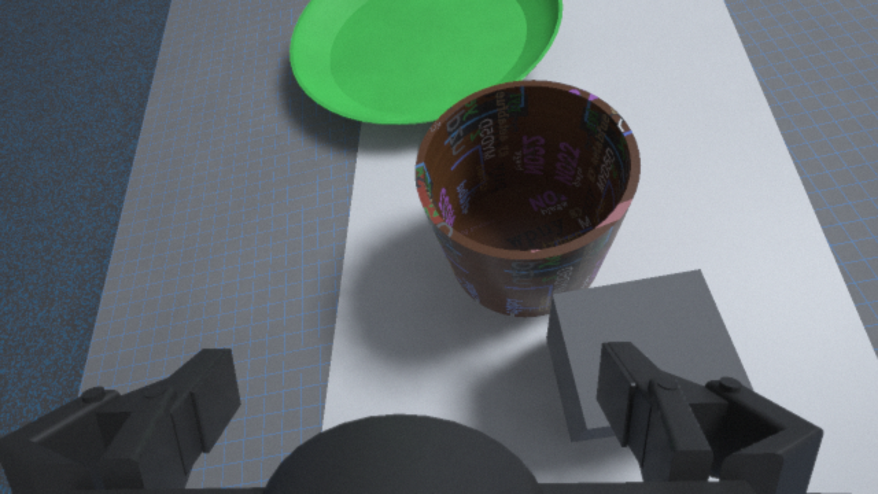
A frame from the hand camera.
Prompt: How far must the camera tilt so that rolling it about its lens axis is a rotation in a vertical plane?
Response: 61°

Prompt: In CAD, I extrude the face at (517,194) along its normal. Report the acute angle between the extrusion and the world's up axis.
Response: 1°

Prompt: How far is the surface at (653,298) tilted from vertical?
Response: 90°

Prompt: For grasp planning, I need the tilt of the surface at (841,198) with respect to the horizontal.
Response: 0°

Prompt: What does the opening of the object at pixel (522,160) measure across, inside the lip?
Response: 9.2 cm

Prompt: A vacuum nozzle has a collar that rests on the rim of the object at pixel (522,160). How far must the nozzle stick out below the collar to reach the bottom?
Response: 8.1 cm

